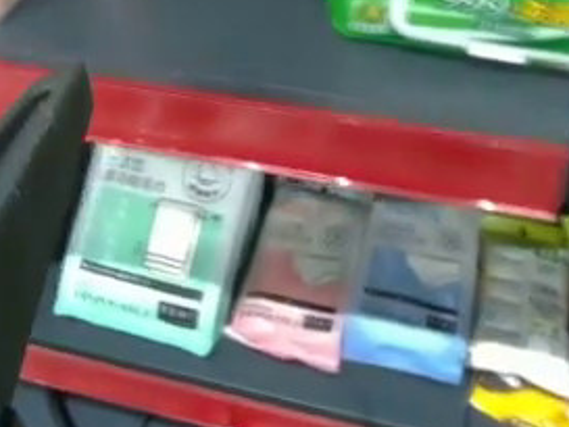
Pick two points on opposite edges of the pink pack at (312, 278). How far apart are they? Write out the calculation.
Actual size: about 9.9 cm
Edge pixels: (253, 264), (346, 287)
Size in the image = sqrt((346 - 253)^2 + (287 - 264)^2) = 96 px
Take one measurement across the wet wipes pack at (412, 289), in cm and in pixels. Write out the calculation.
Actual size: about 11.4 cm
Edge pixels: (355, 281), (473, 298)
Size in the image = sqrt((473 - 355)^2 + (298 - 281)^2) = 119 px
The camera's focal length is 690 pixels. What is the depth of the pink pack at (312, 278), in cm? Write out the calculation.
Distance from the camera = focal length * actual size / size in the image = 690 * 9.9 / 96 = 71.2 cm
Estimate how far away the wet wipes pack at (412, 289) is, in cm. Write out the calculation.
Distance from the camera = focal length * actual size / size in the image = 690 * 11.4 / 119 = 66.1 cm
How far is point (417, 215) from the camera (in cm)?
73.3
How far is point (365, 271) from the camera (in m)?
0.687
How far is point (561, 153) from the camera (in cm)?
32.5
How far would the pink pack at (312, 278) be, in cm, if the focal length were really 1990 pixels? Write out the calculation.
Distance from the camera = focal length * actual size / size in the image = 1990 * 9.9 / 96 = 205.2 cm
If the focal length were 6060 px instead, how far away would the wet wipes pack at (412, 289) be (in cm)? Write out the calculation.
Distance from the camera = focal length * actual size / size in the image = 6060 * 11.4 / 119 = 580.5 cm
